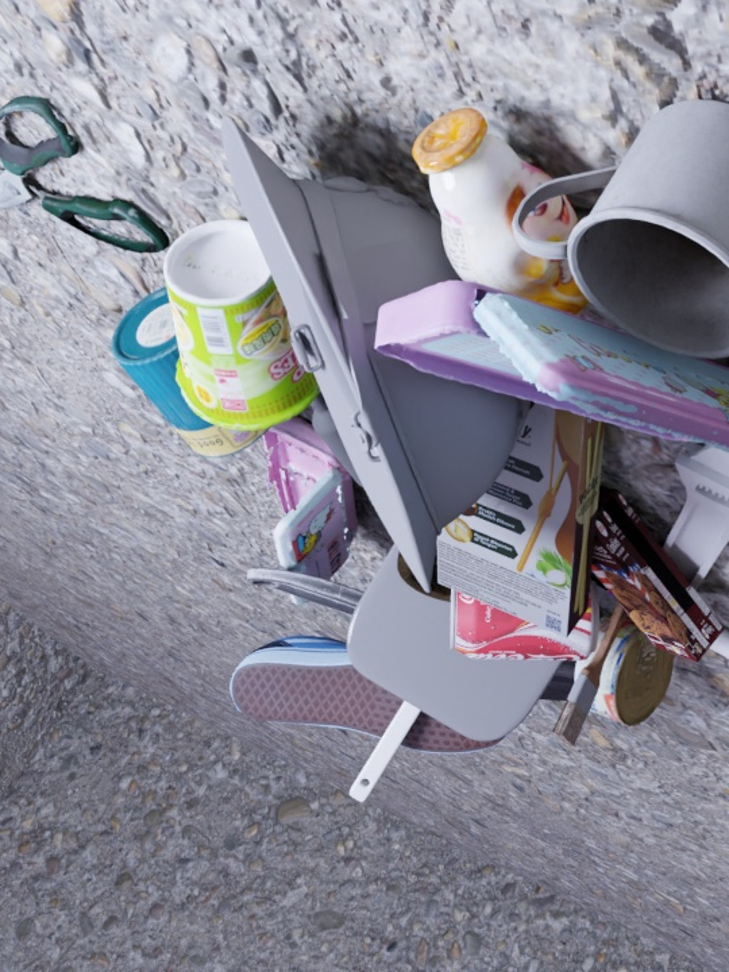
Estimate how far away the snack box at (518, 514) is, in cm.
78.7
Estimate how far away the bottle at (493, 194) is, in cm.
57.1
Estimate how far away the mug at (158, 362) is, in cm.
90.2
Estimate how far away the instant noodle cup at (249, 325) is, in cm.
78.6
